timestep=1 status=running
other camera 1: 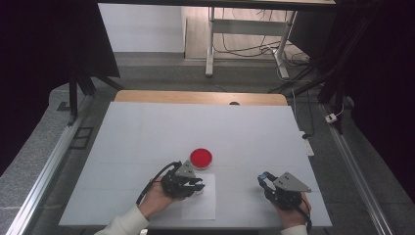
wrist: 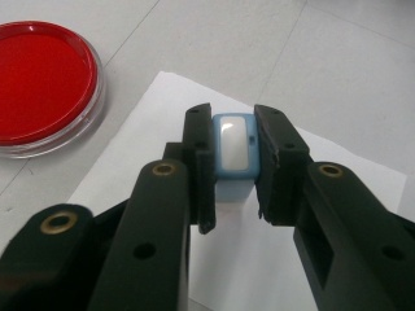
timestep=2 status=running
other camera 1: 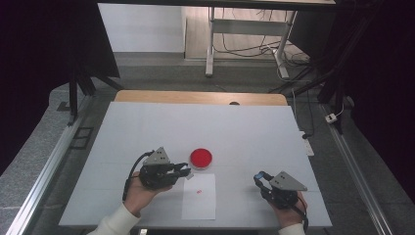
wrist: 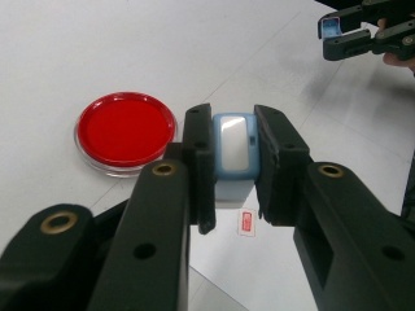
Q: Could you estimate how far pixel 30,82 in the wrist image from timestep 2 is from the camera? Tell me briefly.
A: Roughly 0.253m.
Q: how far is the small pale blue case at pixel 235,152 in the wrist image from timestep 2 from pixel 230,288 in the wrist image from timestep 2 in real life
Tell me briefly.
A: Straight line: 0.114m.
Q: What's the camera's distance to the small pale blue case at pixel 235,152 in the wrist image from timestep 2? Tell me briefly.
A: Depth: 0.102m.
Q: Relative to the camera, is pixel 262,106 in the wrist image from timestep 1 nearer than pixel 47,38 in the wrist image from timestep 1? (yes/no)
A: yes
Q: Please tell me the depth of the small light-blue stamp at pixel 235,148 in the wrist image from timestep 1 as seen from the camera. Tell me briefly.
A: Maybe 0.102m.
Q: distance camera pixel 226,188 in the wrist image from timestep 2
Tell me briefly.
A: Depth: 0.107m.
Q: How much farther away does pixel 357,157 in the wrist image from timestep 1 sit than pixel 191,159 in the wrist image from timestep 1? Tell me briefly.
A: Roughly 0.068m.
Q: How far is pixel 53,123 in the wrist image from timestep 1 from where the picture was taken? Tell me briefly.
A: Approximately 0.134m.
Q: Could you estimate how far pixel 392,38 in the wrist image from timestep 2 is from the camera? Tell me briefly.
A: It's roughly 0.239m from the lens.
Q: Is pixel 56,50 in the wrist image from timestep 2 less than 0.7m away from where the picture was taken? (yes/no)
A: yes
